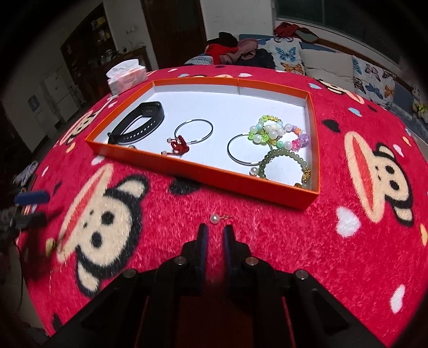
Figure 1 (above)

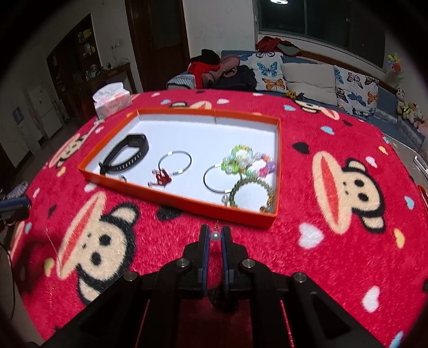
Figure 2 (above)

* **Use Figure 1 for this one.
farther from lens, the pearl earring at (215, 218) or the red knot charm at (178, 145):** the red knot charm
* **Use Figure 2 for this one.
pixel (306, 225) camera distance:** 16.1 cm
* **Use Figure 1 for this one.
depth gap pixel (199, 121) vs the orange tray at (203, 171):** 7.9 cm
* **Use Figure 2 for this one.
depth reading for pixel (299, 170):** 22.0 cm
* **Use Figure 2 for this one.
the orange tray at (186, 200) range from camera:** 16.3 cm
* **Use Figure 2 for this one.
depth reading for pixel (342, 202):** 17.4 cm
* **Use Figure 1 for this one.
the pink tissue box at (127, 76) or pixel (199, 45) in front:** the pink tissue box at (127, 76)
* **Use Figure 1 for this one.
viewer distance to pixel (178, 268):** 7.2 cm
